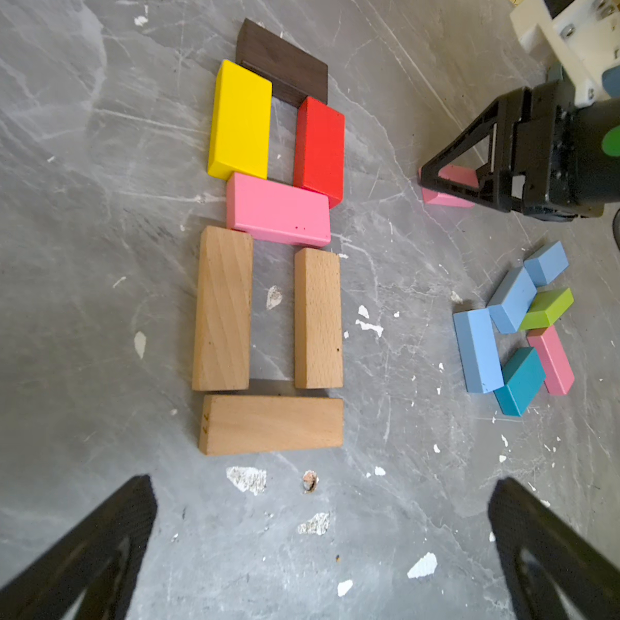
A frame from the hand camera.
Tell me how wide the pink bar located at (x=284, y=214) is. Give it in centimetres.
Approx. 3.1 centimetres
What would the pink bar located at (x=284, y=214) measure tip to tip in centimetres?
Approx. 6.1 centimetres
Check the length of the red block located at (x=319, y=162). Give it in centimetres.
Approx. 5.8 centimetres
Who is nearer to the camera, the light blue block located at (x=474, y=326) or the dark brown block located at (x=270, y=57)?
The dark brown block
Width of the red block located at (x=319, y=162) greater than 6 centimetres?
No
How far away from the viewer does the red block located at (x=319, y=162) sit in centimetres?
Approx. 21.5 centimetres
